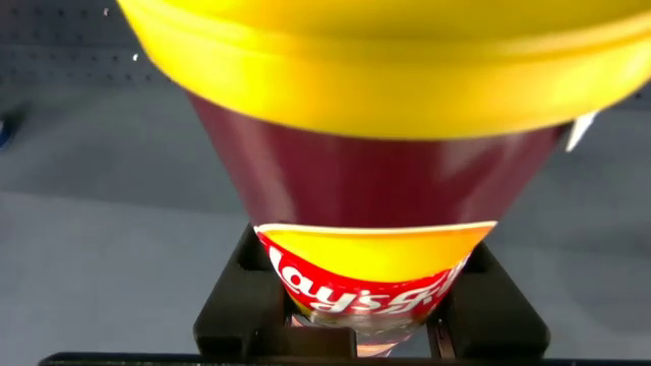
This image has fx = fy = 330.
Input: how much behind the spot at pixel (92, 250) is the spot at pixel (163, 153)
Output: 58 mm
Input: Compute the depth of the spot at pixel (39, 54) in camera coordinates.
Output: 364 mm
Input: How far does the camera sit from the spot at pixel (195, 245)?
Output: 262 mm
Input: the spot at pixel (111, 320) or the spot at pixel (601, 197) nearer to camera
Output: the spot at pixel (111, 320)
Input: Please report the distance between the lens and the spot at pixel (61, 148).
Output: 328 mm
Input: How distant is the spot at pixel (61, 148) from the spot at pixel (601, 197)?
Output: 490 mm
